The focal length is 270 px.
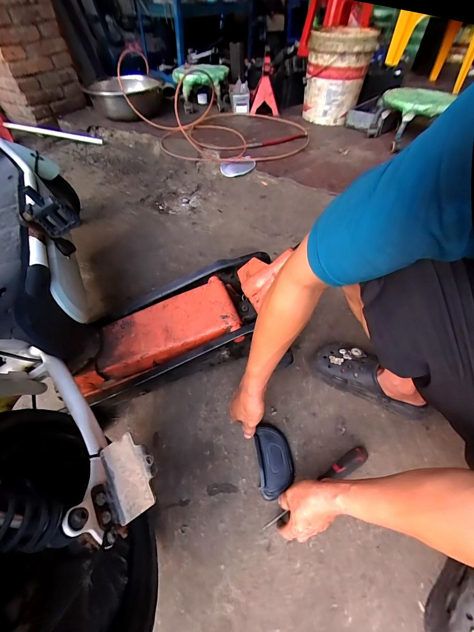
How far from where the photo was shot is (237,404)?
1.574 feet

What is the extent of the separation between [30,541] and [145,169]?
1.572m

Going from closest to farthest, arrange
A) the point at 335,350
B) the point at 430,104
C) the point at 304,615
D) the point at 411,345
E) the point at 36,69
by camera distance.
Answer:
the point at 411,345 < the point at 304,615 < the point at 335,350 < the point at 430,104 < the point at 36,69

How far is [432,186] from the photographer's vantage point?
192 mm

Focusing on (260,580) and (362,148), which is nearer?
(260,580)

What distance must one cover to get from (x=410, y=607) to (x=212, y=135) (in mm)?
1970

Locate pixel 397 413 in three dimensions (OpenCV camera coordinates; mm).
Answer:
(341, 207, 578)

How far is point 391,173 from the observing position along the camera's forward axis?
8.87 inches

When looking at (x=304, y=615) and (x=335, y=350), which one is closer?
(x=304, y=615)

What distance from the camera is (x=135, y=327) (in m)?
0.587

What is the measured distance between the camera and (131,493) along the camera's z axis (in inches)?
12.50

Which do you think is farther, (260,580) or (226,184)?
(226,184)

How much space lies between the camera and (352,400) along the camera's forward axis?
1.992 feet

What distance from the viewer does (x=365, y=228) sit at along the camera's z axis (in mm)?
240

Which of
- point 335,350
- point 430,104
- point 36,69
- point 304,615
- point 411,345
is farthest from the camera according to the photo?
point 36,69

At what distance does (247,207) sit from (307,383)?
72.0 cm

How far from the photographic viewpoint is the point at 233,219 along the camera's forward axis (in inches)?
41.09

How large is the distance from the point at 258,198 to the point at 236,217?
0.123m

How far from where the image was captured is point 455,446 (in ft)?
1.802

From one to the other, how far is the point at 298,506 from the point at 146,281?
28.88 inches

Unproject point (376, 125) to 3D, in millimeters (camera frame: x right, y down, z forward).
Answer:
(679, -926, 1318)

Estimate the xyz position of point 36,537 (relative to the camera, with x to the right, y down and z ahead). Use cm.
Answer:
(-18.0, 19.8, 24.3)

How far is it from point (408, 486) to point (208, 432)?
1.271ft
